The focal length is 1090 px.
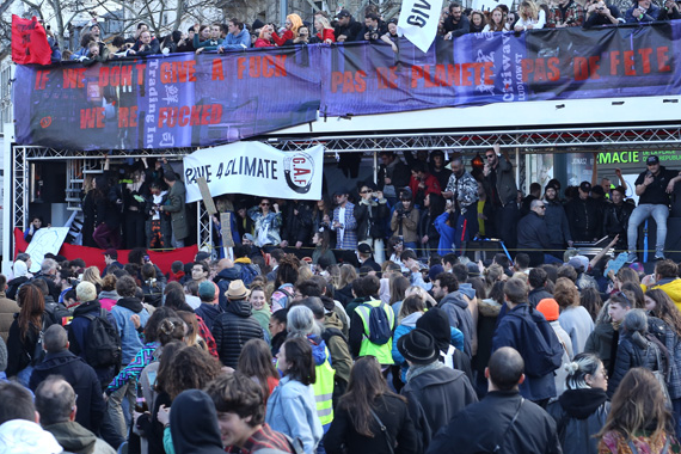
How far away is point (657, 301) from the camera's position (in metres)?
8.06

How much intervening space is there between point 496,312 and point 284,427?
13.4ft

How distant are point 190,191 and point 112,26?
3648cm

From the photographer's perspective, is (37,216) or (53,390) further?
(37,216)

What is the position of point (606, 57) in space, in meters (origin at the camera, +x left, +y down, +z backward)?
(-3.74, -2.38, -15.22)

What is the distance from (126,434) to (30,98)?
1332 cm

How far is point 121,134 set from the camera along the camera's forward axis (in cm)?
1924

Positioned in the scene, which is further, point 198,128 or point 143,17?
point 143,17

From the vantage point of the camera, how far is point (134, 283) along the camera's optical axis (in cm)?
940

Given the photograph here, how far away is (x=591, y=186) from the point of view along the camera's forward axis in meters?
17.0

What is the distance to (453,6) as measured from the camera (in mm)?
16609

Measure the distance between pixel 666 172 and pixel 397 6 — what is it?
16261 millimetres

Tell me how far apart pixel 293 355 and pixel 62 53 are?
55.3ft

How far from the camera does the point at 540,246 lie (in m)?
16.0

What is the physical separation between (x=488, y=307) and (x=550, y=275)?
98 cm

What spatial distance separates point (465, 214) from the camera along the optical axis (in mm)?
16839

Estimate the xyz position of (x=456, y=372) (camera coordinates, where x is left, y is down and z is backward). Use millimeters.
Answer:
(-661, 822, -6224)

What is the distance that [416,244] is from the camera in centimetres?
1748

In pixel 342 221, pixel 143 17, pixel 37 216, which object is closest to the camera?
pixel 342 221

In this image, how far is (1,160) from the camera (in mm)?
22148

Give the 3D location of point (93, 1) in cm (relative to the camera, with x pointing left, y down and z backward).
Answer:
(886, -809, -3907)

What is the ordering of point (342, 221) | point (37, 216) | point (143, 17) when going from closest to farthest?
point (342, 221), point (37, 216), point (143, 17)
